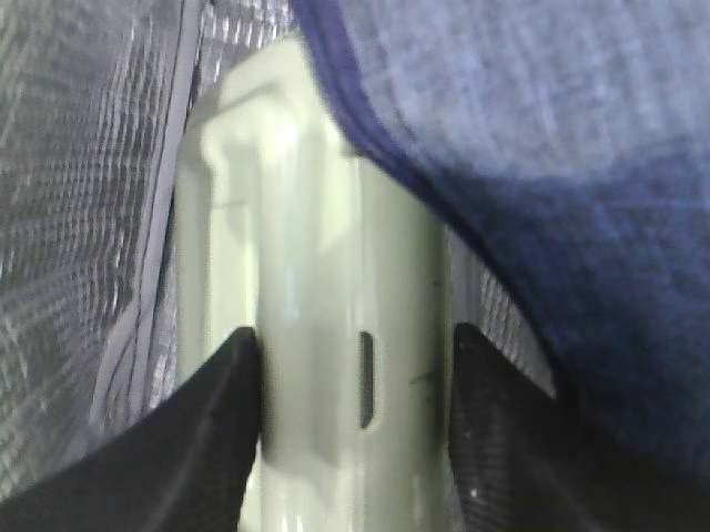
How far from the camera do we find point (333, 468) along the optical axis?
0.317ft

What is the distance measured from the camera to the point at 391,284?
0.299 feet

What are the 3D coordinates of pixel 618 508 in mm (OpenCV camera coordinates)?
(28, 28, 59)

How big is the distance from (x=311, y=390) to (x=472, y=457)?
0.100 ft

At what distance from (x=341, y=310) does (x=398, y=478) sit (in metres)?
0.031

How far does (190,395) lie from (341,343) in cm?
2.5

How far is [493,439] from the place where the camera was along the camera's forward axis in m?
0.085

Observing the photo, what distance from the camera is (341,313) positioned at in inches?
3.63

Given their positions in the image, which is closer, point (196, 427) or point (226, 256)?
point (196, 427)

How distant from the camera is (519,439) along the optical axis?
75 mm

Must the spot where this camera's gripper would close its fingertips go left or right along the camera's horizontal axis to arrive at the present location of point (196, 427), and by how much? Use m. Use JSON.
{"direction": "left", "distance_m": 0.022}

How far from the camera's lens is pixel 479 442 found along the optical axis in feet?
0.300

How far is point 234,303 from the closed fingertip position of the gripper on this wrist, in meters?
0.029

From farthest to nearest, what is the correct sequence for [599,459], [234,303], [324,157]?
[234,303] > [324,157] > [599,459]

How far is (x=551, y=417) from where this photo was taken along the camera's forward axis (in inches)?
3.20

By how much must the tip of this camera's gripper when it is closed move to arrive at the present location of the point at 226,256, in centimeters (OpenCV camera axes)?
(-2.8, -2.3, 0.1)

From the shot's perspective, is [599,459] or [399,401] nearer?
[599,459]

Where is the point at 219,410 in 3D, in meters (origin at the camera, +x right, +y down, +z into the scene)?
(-0.021, 0.025, 0.084)

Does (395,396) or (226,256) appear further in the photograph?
(226,256)

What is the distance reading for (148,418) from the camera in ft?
0.265

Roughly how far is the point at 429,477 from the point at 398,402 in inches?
0.67

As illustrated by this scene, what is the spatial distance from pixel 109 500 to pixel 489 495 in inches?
2.21

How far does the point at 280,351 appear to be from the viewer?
3.94 inches

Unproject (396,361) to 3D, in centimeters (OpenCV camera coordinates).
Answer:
(0.7, 2.0, 9.2)

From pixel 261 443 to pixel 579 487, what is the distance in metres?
0.063

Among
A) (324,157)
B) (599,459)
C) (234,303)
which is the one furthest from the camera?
(234,303)
